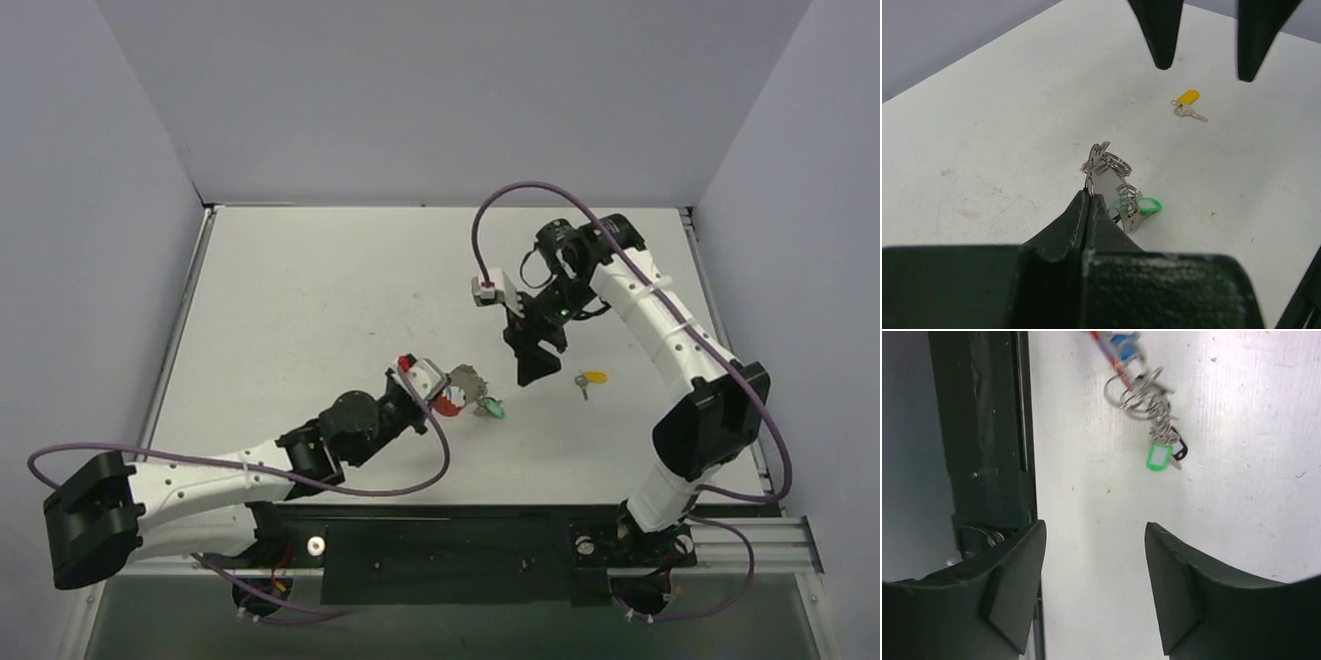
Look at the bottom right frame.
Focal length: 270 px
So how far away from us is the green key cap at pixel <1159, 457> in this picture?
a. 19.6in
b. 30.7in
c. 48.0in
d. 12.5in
d
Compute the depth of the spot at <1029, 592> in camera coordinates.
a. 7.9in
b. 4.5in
b
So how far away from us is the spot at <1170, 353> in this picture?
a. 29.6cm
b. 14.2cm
a
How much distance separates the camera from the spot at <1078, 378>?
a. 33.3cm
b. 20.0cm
a
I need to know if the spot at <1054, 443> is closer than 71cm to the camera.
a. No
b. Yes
b
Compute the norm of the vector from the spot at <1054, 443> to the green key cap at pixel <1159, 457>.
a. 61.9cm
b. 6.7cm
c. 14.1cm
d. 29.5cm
c
